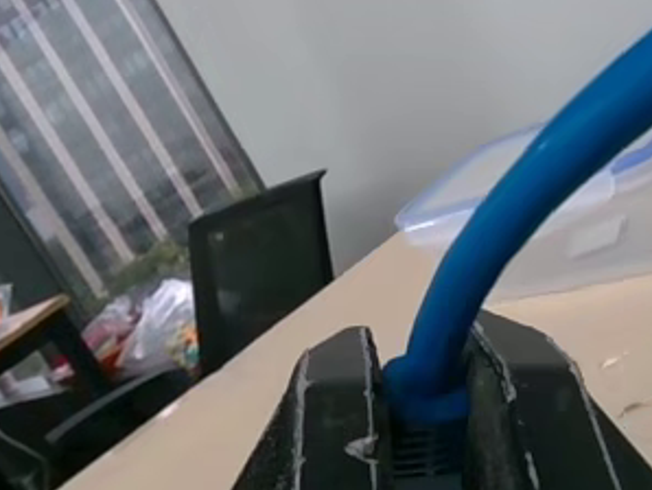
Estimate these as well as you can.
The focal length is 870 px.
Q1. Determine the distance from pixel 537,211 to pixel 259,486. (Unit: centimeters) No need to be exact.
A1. That's roughly 3 centimeters.

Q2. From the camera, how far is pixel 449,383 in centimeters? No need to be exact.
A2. Depth: 8 centimeters.

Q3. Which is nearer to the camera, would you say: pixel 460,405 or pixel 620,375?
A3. Pixel 460,405, I think.

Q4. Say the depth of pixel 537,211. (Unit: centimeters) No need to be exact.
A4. I'd estimate 7 centimeters.

